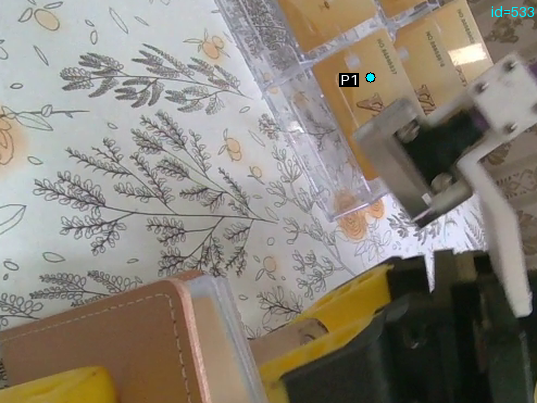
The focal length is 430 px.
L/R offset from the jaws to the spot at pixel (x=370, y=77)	Right: 3.2 cm
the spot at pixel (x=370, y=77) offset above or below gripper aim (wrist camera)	Up: 4.0 cm
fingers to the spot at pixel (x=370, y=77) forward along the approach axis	22.4 cm
